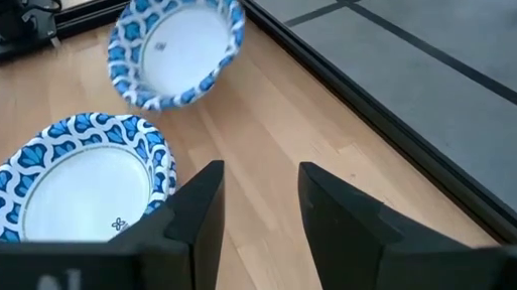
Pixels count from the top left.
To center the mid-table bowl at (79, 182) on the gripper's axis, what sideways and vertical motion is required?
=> left: 169mm / down: 122mm
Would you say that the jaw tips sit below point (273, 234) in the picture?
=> no
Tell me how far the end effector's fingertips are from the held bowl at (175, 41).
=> 349mm
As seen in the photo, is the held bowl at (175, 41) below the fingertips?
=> no
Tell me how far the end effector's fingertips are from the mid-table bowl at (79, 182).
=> 294mm
